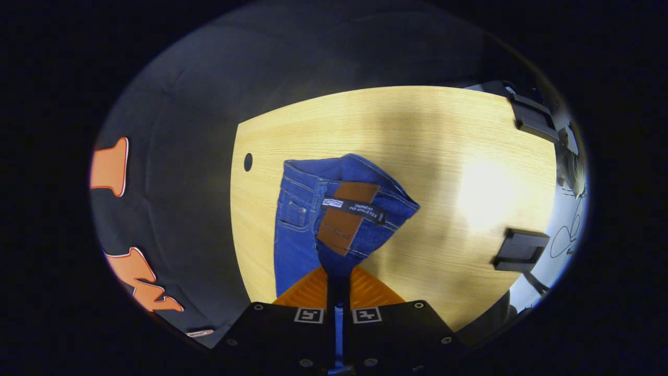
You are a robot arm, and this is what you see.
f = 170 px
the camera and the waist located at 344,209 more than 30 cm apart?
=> No.
